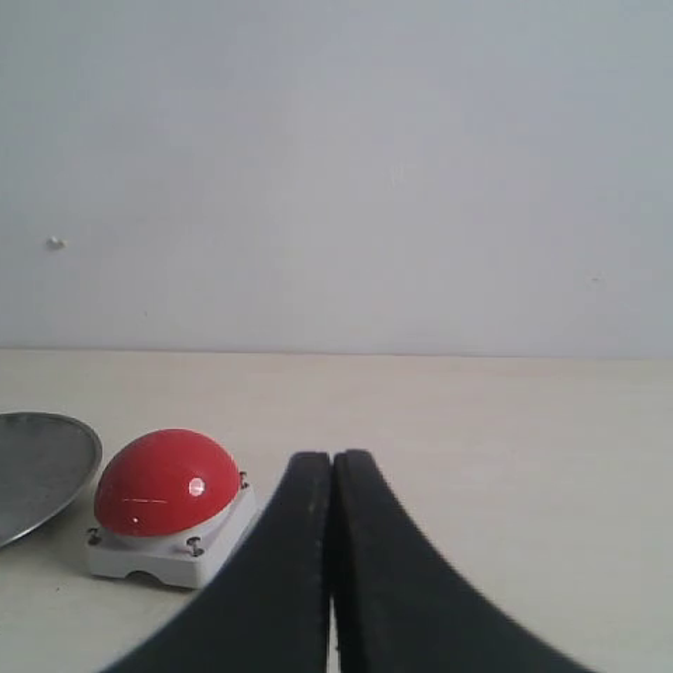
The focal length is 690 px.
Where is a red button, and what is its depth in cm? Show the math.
Pixel: (168, 480)
Edges: (96, 505), (232, 460)
Apparent size = sqrt((232 - 96)^2 + (505 - 460)^2) = 143 px
Actual size: about 8.6 cm
Distance = focal length * actual size / apparent size = 690 * 8.6 / 143 = 41.5 cm
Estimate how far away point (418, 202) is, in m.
0.656
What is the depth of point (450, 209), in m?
0.653
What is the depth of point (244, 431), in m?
0.591
